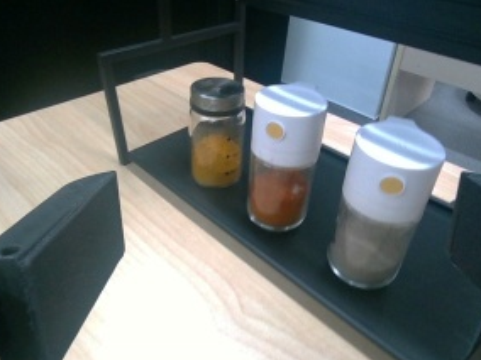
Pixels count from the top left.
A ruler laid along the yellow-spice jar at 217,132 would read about 12.2 cm.
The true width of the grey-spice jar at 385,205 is 6.3 cm.
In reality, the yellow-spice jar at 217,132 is 5.8 cm wide.
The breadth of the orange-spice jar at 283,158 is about 5.9 cm.
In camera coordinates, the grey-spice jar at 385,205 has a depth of 26.8 cm.
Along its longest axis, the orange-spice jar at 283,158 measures 14.4 cm.
